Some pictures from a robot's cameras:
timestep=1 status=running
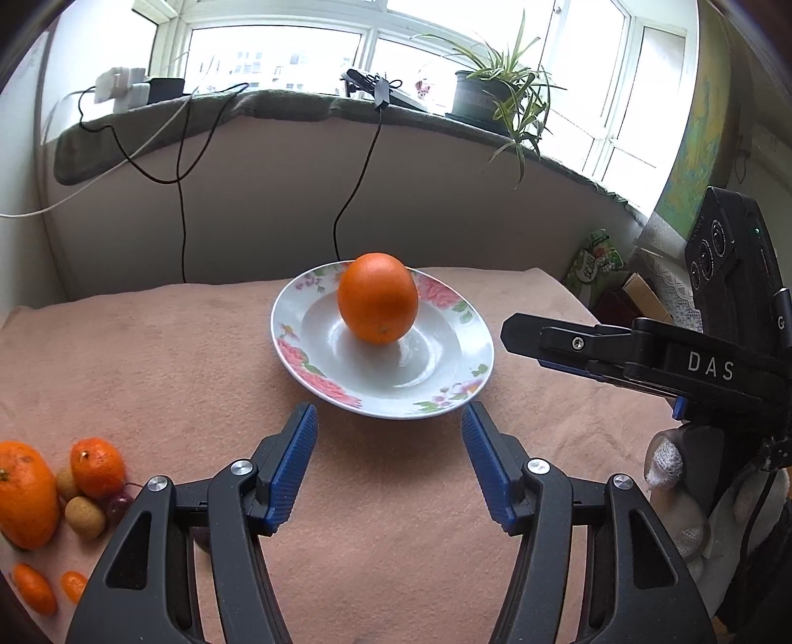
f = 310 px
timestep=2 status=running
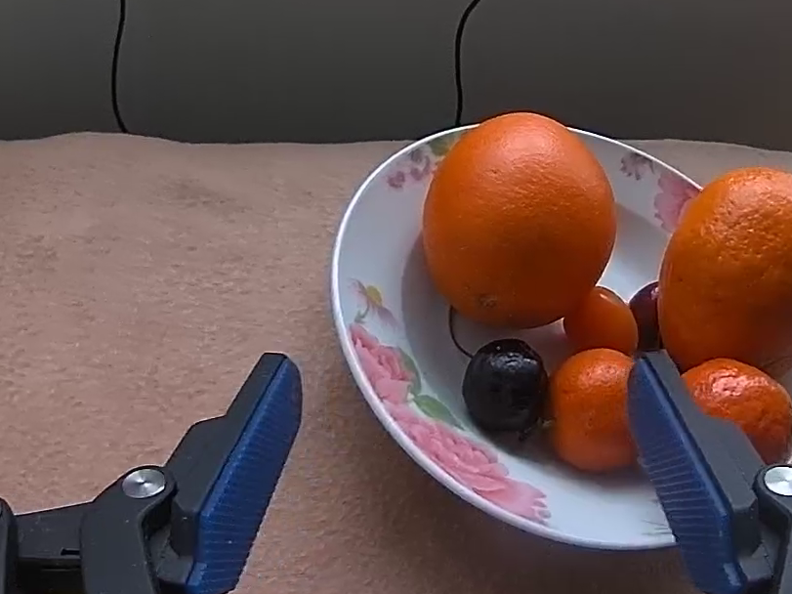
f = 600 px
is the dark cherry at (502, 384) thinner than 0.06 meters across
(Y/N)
Y
